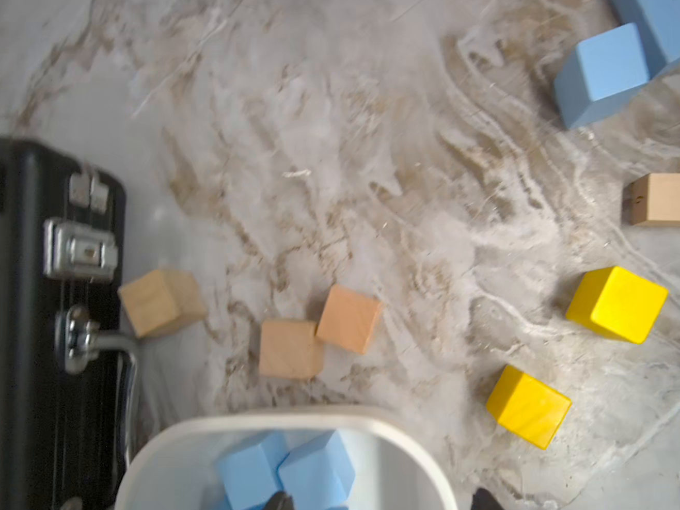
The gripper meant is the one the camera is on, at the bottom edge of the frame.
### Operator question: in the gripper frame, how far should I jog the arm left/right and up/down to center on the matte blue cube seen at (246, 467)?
left: 7.6 cm and down: 7.3 cm

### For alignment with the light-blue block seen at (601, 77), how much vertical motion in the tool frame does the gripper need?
up: 10.6 cm

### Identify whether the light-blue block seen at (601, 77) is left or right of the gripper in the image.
right

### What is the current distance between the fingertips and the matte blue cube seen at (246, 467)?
12.9 cm

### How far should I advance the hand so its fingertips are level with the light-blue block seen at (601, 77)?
14.6 cm

